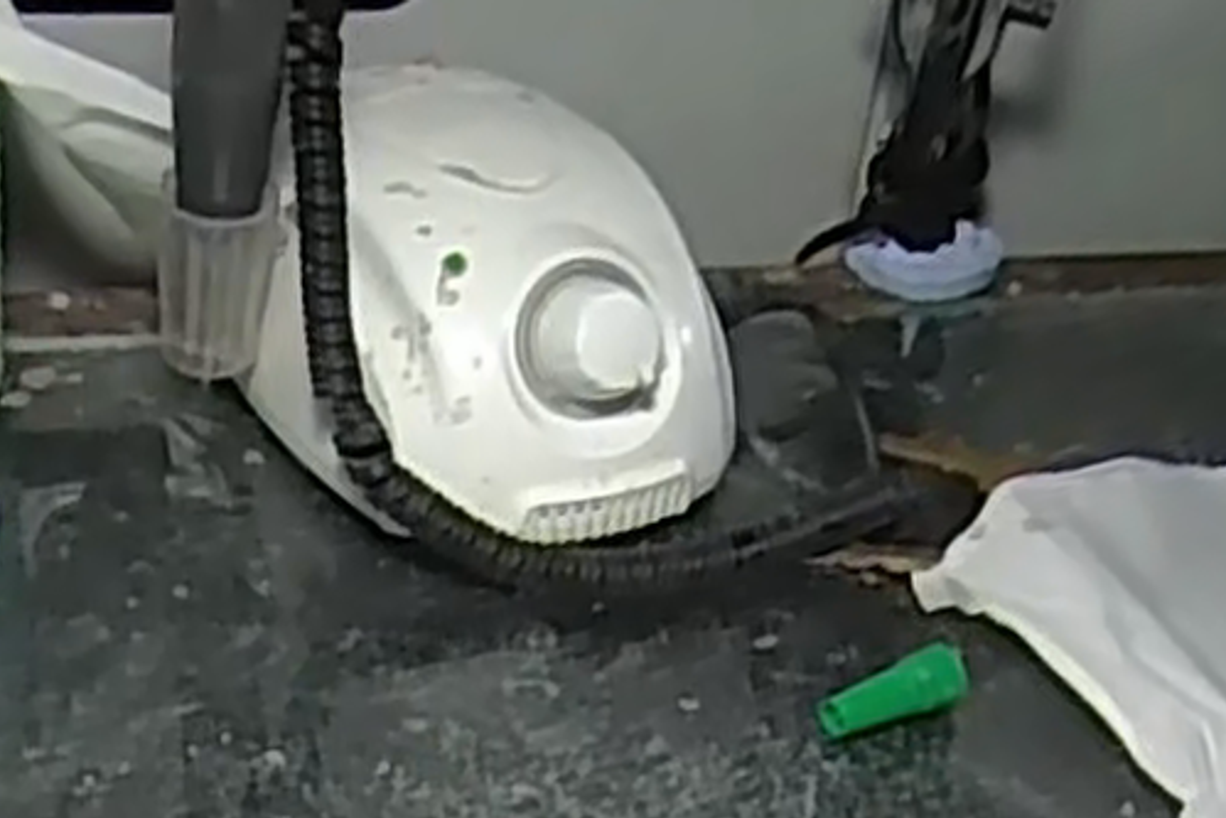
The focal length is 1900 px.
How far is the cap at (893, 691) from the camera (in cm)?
42.3
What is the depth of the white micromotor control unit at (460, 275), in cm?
49.9
